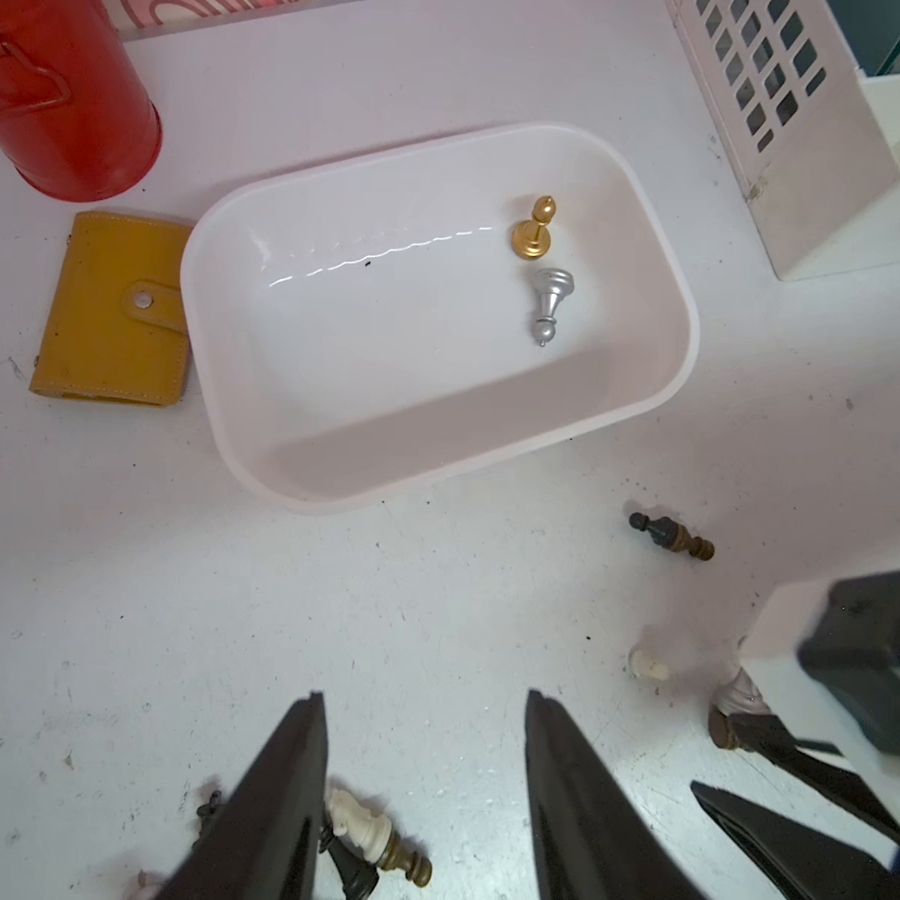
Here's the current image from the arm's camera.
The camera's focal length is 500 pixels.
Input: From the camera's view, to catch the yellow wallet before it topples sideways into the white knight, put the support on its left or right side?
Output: right
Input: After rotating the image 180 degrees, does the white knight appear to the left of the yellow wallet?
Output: yes
